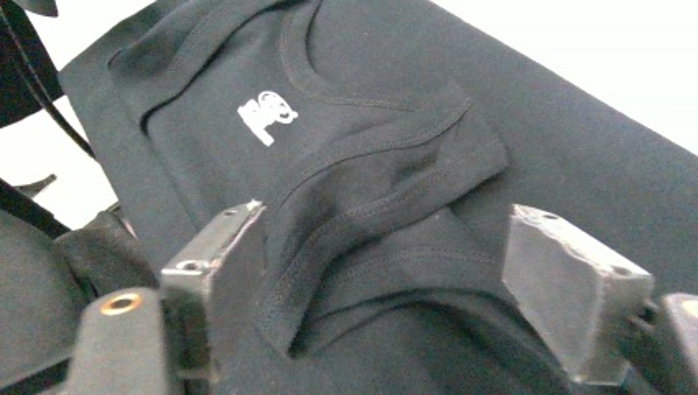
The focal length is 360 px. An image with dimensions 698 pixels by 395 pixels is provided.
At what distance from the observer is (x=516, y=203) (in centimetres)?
15.3

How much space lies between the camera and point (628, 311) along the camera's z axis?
6.5 cm

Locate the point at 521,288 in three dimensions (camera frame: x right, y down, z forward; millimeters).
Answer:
(44, 24, 92)

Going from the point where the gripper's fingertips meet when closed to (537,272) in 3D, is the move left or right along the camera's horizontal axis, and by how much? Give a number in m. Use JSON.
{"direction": "right", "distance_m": 0.037}

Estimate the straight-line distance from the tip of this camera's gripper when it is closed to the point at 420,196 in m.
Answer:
0.048

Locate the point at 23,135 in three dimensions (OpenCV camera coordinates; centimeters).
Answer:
(-112.3, -21.4, 123.0)

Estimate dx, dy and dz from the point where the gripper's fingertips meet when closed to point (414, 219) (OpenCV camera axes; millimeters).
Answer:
(19, 3, 41)

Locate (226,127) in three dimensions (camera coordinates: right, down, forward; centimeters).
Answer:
(-6.6, -3.8, 19.4)

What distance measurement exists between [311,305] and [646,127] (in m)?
0.164

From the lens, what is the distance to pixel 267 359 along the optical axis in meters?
0.152

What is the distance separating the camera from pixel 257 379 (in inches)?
5.90

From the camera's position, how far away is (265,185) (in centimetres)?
17.1

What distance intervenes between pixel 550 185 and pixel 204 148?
171mm

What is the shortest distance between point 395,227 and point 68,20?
34.1 centimetres

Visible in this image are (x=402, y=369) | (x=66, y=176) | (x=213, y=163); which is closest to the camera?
(x=402, y=369)

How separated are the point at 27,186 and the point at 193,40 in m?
1.297

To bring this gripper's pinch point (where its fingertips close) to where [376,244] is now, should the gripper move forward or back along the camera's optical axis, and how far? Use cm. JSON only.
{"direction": "forward", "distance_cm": 4.2}

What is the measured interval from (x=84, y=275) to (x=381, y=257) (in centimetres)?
26.4

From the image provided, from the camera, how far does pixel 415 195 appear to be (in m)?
0.155

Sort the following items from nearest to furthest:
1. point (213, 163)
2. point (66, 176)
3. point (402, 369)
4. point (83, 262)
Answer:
point (402, 369), point (213, 163), point (83, 262), point (66, 176)

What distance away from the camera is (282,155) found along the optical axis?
6.90 inches

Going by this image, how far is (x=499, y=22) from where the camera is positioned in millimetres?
201

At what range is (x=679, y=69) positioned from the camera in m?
0.167

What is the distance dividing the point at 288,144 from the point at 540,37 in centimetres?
14.6

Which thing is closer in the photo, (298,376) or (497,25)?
(298,376)

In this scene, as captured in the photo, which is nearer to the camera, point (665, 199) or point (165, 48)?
point (665, 199)

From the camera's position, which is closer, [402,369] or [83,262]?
[402,369]
